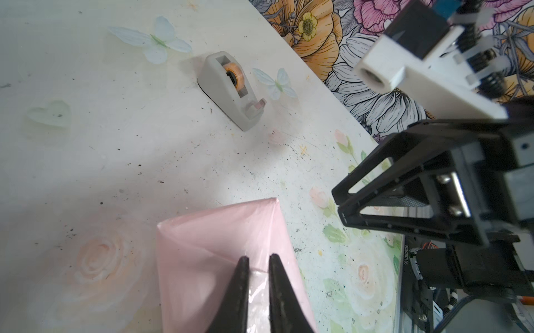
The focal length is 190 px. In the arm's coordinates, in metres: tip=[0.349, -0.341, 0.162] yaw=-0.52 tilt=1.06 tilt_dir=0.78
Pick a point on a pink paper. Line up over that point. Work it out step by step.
Pink paper: at (204, 239)
Going straight down, the gripper lands at: (251, 269)
Gap right in the picture ≈ -0.026 m
Gap up in the picture ≈ 0.013 m
Picture right, in the arm's axes = (cos(yaw), sin(yaw)) = (cos(-0.52), sin(-0.52)) = (0.868, -0.497)
Picture up, in the arm's axes = (-sin(yaw), cos(yaw)) = (0.497, 0.868)
Move = gap right × picture right + gap up × picture up = -0.026 × (0.868, -0.497) + 0.013 × (0.497, 0.868) = (-0.016, 0.024) m
Target = tip + move = (0.349, -0.341) + (-0.016, 0.024) = (0.333, -0.317) m
Distance to move = √((-0.016)² + 0.024²) = 0.029 m
Already lined up (within 0.02 m)? 0.029 ≥ 0.02, so no
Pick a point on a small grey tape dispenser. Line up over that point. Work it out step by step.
Small grey tape dispenser: at (223, 82)
Going straight down, the gripper lands at: (251, 269)
Gap right in the picture ≈ -0.012 m
Gap up in the picture ≈ 0.240 m
Picture right, in the arm's axes = (cos(yaw), sin(yaw)) = (cos(-0.52), sin(-0.52)) = (0.868, -0.497)
Picture up, in the arm's axes = (-sin(yaw), cos(yaw)) = (0.497, 0.868)
Move = gap right × picture right + gap up × picture up = -0.012 × (0.868, -0.497) + 0.240 × (0.497, 0.868) = (0.109, 0.214) m
Target = tip + move = (0.349, -0.341) + (0.109, 0.214) = (0.458, -0.127) m
Distance to move = √(0.109² + 0.214²) = 0.240 m
Already lined up (within 0.02 m)? 0.240 ≥ 0.02, so no
